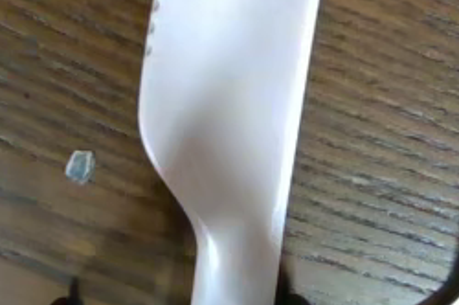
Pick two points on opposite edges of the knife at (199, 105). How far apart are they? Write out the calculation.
Physical span ≈ 2.3 cm
Edge pixels: (140, 97), (298, 120)
Span in the image = √((298 − 140)² + (120 − 97)²) = 160 px
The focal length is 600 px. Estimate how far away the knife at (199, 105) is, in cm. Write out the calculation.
Distance from the camera = focal length × physical span / span in the image = 600 × 2.3 / 160 = 8.6 cm
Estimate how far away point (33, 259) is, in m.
0.09
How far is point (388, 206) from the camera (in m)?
0.09
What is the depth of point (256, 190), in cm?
9.0
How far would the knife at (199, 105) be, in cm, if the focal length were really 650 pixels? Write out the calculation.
Distance from the camera = focal length × physical span / span in the image = 650 × 2.3 / 160 = 9.3 cm
